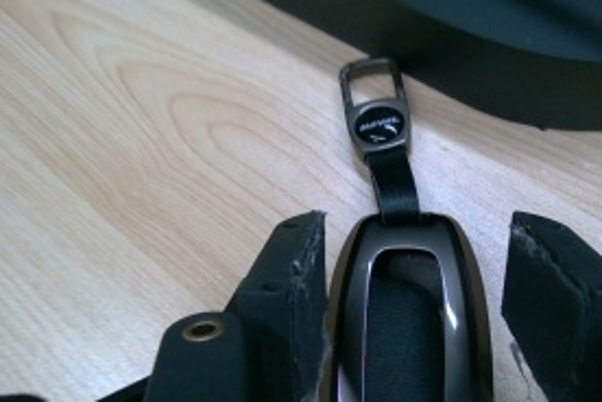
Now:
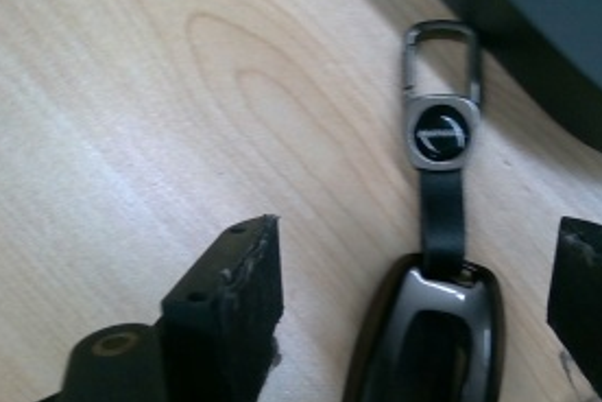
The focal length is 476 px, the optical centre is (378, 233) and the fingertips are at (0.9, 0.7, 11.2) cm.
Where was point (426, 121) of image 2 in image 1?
[365, 119]
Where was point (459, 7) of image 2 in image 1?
[376, 45]
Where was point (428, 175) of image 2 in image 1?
[375, 156]
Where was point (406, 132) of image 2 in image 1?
[352, 134]
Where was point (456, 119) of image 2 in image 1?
[391, 113]
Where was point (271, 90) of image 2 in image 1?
[237, 133]
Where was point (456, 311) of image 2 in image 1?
[419, 246]
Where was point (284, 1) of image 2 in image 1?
[244, 75]
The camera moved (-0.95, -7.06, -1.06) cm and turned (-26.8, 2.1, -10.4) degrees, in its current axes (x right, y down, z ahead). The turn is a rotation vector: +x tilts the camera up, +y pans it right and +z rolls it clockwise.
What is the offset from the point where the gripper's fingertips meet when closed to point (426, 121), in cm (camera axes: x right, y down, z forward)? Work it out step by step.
Match in image 1: (365, 119)
Lens distortion: small
With the camera's turn undone = (365, 119) rotated by (26.8, -2.1, 10.4) degrees = (392, -172)
Parallax in y = -172 − 121 = -293 px
Pixels from centre = -172 − 233 = -405 px
Depth = (focal length × move down − pixels from centre × move ahead) / parallax = (476 × (-7.06) − (-405) × (-1.06)) / (-293) = (-3360.56 − 429.3) / (-293) = -3789.86 / (-293) = 12.9 cm
Right of the camera = (x − centre x) × depth / focal length = (426 − 378) × 12.9 / 476 = 1.3 cm
Down from the camera = (y − centre y) × depth / focal length = (121 − 233) × 12.9 / 476 = -3.0 cm
From the fingertips = (right, down, depth) − fingertips = (1.3, -3.0, 12.9) − (0.9, 0.7, 11.2) = (0.4, -3.7, 1.7) cm
Between the fingers? no
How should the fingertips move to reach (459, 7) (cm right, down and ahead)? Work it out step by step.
Match in image 1: (376, 45)
Lens distortion: small
With the camera's turn undone = (376, 45) rotated by (26.8, -2.1, 10.4) degrees = (427, -298)
Parallax in y = -298 − 7 = -305 px
Pixels from centre = -298 − 233 = -531 px
Depth = (focal length × move down − pixels from centre × move ahead) / parallax = (476 × (-7.06) − (-531) × (-1.06)) / (-305) = (-3360.56 − 562.86) / (-305) = -3923.42 / (-305) = 12.9 cm
Right of the camera = (x − centre x) × depth / focal length = (459 − 378) × 12.9 / 476 = 2.2 cm
Down from the camera = (y − centre y) × depth / focal length = (7 − 233) × 12.9 / 476 = -6.1 cm
From the fingertips = (right, down, depth) − fingertips = (2.2, -6.1, 12.9) − (0.9, 0.7, 11.2) = (1.3, -6.8, 1.7) cm
Between the fingers? no
